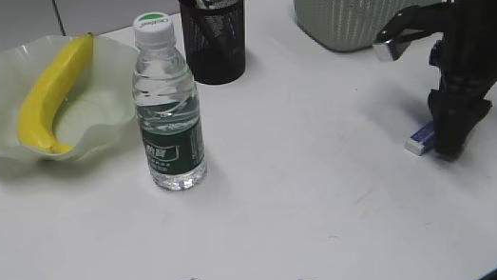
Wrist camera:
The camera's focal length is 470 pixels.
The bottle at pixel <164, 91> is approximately five centimetres in width.
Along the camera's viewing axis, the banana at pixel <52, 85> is fifty-four centimetres out.
